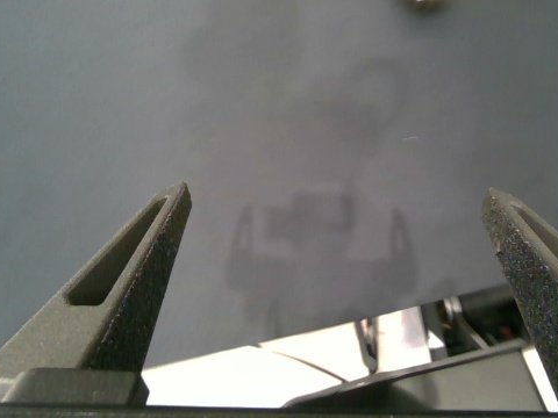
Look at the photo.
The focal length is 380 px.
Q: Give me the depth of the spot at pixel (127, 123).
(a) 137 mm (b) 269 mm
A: (b) 269 mm
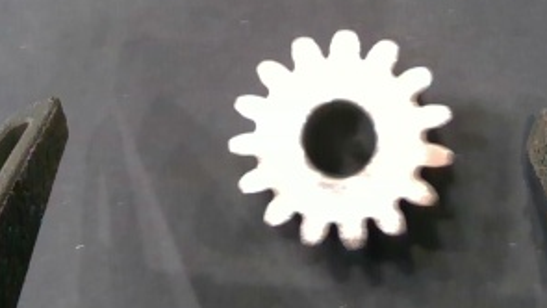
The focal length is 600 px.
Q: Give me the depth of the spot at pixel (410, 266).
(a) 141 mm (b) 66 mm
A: (a) 141 mm
